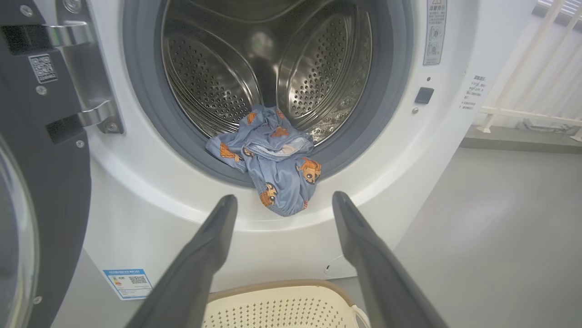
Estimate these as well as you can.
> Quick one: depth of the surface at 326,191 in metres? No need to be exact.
Roughly 0.39 m.
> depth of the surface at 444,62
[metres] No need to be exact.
Roughly 0.29 m.
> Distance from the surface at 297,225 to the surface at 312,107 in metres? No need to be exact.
Roughly 0.41 m.
